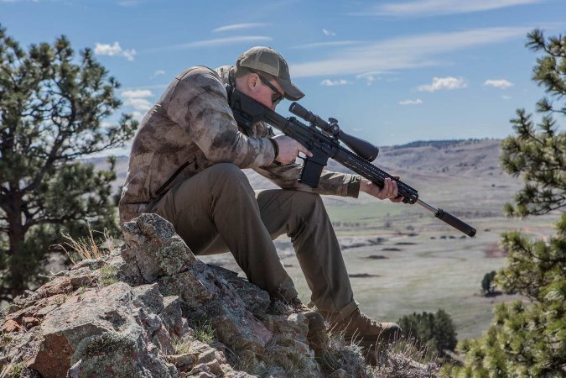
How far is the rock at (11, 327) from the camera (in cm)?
449.2
